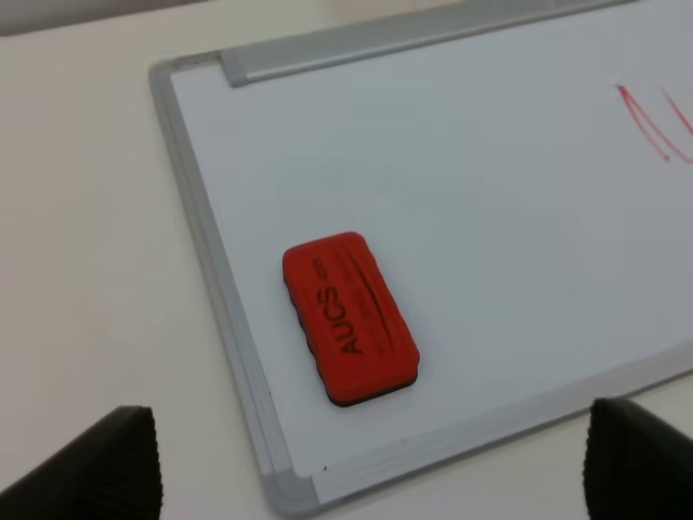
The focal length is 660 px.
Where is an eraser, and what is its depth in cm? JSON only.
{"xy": [362, 346], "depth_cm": 37.7}
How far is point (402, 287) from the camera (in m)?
0.423
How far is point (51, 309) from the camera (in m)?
0.409
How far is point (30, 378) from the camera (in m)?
0.381
